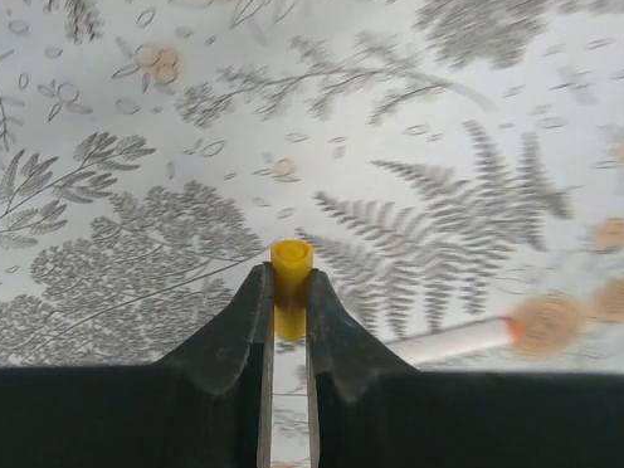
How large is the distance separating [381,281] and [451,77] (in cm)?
9.9

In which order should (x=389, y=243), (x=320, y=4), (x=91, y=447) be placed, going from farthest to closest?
1. (x=389, y=243)
2. (x=320, y=4)
3. (x=91, y=447)

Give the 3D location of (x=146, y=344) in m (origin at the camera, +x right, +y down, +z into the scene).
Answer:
(-0.084, 0.056, 0.249)

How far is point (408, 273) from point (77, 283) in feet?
0.52

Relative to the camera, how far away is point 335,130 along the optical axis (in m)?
0.21

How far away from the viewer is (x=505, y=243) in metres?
0.24

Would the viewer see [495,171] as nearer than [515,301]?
Yes

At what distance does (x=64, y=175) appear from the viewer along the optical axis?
210mm

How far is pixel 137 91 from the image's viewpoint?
0.20 metres

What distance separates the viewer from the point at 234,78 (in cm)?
19.8

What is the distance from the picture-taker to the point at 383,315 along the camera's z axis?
25.1 centimetres

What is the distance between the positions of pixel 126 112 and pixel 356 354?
161 mm

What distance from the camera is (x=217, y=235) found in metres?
0.23

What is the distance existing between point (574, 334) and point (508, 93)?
13.7cm

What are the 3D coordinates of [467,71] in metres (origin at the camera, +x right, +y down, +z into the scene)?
(0.064, -0.067, 0.204)

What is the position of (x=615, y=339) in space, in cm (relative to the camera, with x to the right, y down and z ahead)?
(16.2, 5.6, 26.9)

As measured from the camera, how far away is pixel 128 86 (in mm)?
197

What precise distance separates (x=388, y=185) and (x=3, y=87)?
0.17 metres

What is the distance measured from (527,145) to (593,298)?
0.10 meters

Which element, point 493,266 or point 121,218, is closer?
point 121,218

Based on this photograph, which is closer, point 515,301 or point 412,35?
point 412,35

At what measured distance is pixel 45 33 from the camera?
18.6 cm

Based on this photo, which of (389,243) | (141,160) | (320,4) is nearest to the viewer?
(320,4)
